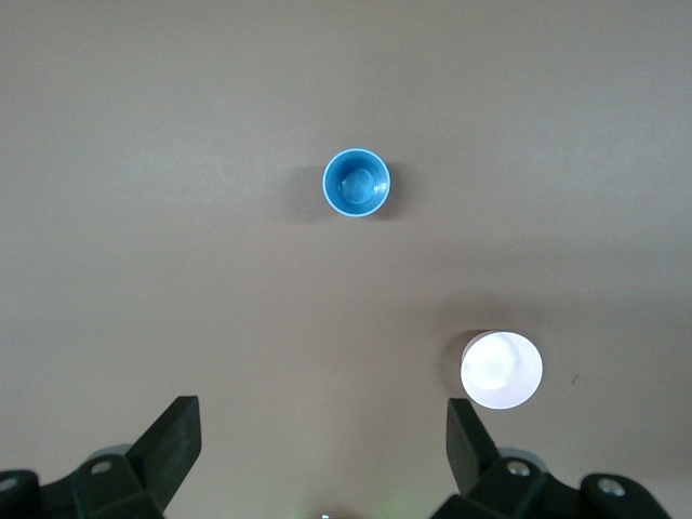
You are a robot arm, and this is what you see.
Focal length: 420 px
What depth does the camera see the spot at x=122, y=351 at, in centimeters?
66.2 cm
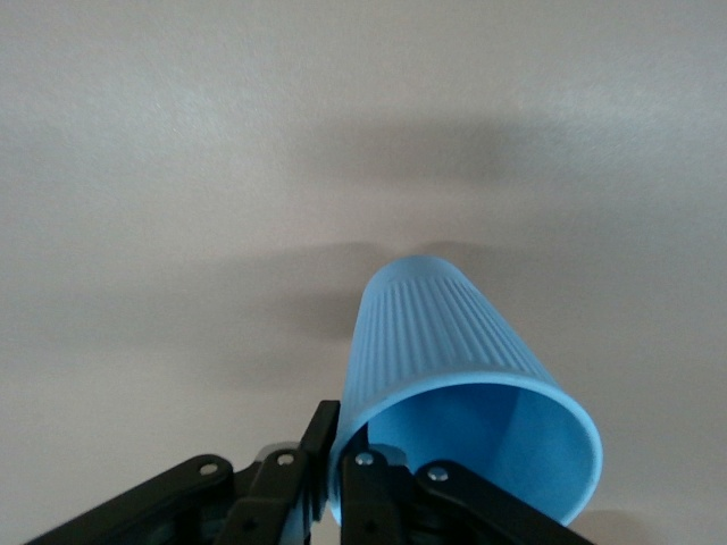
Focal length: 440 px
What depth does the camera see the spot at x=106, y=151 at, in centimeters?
21.9 cm
